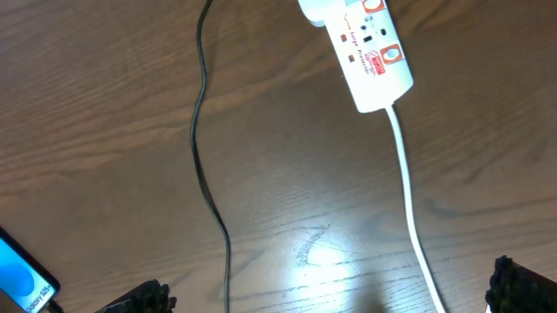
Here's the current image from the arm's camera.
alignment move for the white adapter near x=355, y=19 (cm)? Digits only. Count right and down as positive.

(3.8, -8.2)

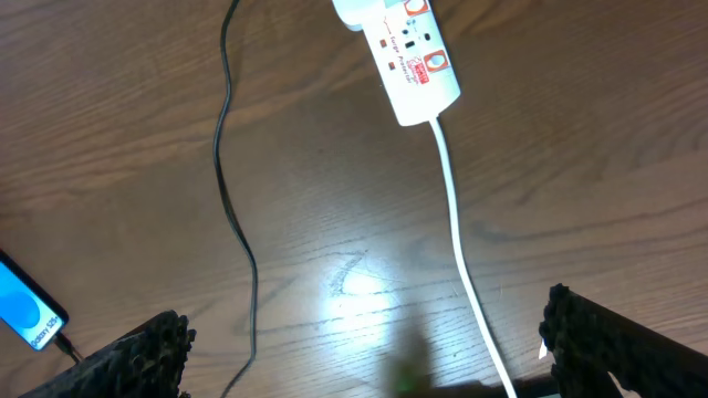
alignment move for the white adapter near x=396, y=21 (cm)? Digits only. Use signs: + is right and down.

(4.0, -8.2)

